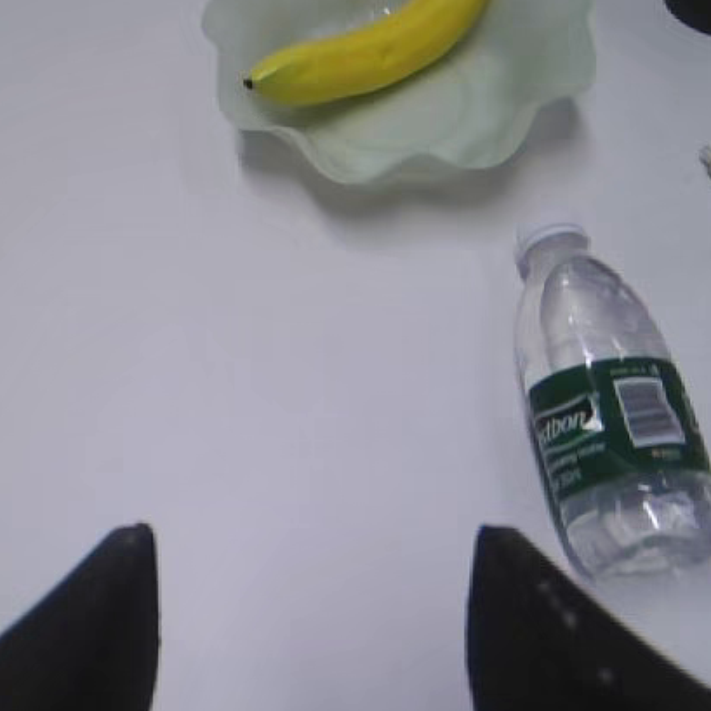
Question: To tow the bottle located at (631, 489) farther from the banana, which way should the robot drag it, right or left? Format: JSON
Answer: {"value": "right"}

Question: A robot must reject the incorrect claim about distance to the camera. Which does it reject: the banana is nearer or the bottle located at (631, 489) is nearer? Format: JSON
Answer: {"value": "the banana is nearer"}

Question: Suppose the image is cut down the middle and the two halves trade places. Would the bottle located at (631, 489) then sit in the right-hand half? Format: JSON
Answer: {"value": "no"}

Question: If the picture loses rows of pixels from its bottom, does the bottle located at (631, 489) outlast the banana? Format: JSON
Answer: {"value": "no"}

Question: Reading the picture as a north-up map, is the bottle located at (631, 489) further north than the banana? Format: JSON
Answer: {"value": "no"}

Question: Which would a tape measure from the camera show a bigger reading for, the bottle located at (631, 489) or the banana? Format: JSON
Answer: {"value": "the banana"}

